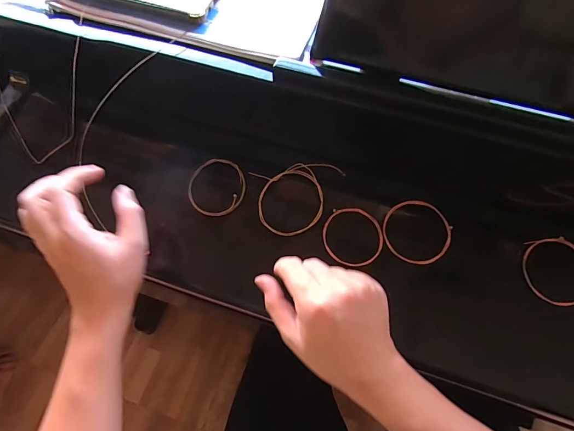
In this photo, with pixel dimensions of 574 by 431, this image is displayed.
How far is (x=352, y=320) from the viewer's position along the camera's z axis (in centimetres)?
26.6

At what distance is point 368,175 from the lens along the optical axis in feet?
1.69

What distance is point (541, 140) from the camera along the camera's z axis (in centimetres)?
30.7

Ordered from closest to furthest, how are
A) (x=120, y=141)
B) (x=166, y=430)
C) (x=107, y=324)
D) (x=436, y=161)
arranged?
1. (x=107, y=324)
2. (x=436, y=161)
3. (x=120, y=141)
4. (x=166, y=430)

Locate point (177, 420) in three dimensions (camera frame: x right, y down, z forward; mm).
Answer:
(-297, 554, 945)

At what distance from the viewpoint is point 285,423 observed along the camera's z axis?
0.55 m

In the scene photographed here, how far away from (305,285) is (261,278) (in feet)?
0.19

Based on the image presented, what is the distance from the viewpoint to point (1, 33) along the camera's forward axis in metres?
0.40

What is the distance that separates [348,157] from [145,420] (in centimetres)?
88.8

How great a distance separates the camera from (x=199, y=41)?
346mm

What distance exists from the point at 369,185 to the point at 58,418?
440 mm

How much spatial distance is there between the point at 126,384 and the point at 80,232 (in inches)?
33.40

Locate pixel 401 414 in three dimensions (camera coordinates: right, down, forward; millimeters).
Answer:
(86, 150, 266)

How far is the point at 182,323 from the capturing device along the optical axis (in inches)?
40.79

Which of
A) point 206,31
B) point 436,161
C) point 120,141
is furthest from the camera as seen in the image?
point 120,141

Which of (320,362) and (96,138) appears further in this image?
(96,138)

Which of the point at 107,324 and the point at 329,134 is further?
the point at 329,134

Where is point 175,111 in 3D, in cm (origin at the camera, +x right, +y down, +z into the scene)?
(-16.5, -15.4, 50.9)

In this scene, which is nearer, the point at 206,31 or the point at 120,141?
the point at 206,31

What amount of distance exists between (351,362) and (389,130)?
12.74 inches

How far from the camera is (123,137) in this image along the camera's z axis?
0.49m

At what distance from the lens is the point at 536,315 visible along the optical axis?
0.45 metres

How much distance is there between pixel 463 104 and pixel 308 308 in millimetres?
230
